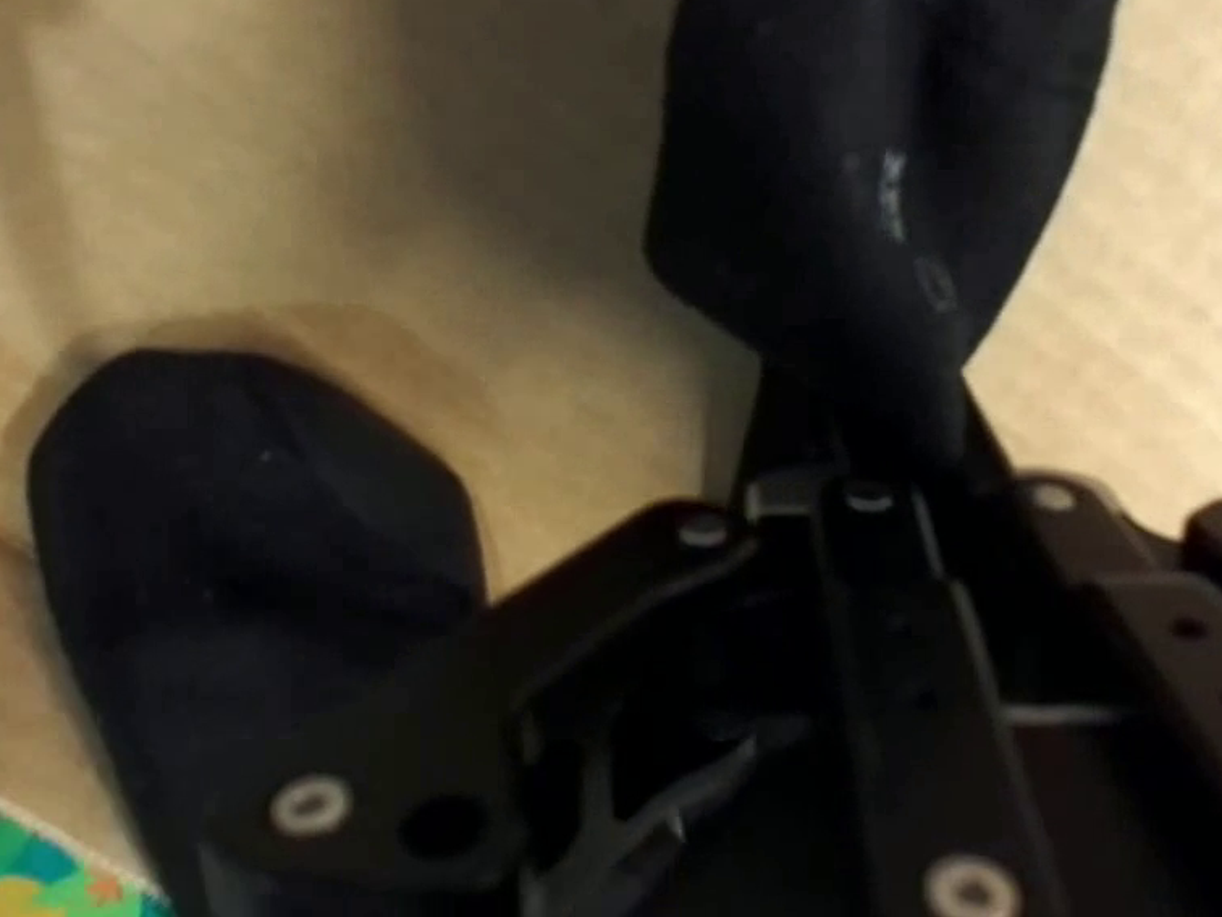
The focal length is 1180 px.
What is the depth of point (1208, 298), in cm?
17.5
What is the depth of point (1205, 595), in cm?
10.3
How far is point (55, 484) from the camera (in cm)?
18.4
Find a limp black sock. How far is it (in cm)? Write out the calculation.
Pixel: (251, 521)
Endpoints: (89, 710), (361, 404)
Size in the image = √((361 - 89)² + (710 - 404)²) = 409 px
Actual size ≈ 6.2 cm
Depth = focal length · actual size / size in the image = 1180 · 6.2 / 409 = 17.9 cm
